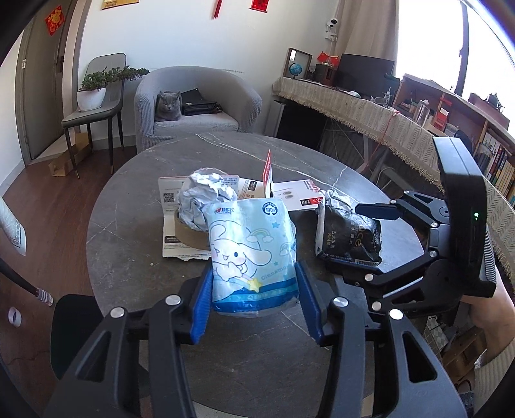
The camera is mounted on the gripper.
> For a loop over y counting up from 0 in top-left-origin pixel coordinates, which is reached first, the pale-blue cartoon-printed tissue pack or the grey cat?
the grey cat
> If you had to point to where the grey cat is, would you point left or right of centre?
left
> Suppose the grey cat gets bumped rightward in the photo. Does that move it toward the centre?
yes
